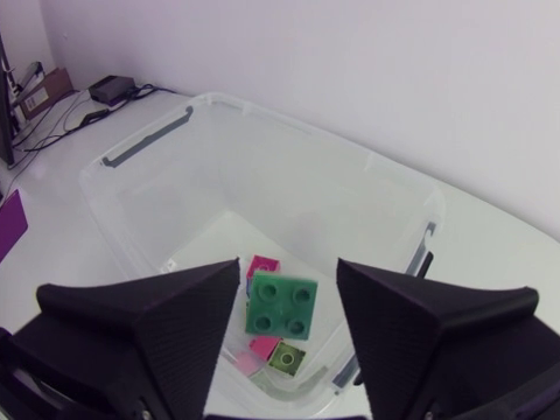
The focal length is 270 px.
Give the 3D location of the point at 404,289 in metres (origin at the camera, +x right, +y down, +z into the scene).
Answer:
(0.035, 0.023, 0.067)

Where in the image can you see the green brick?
[282, 306]

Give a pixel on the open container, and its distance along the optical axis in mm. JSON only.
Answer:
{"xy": [162, 128], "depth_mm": 262}

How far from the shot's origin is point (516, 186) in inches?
13.04

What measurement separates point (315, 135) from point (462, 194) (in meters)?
0.341

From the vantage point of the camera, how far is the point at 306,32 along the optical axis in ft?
1.247

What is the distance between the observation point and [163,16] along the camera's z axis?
50.5 centimetres

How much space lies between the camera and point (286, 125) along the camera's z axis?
242 millimetres

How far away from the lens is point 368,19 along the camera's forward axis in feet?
1.008

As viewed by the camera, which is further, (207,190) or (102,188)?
(207,190)

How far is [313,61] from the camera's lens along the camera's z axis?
416 millimetres

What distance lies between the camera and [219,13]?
1.413 ft

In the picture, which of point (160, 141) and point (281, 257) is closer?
point (160, 141)

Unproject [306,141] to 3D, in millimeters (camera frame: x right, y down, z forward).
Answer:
(24, -62, 237)

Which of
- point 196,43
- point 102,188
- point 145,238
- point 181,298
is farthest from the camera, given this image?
point 196,43

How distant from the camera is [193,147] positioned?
30.2 cm

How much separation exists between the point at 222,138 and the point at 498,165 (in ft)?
1.451

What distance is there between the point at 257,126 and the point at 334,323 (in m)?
0.234

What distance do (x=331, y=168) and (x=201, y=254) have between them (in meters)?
0.219
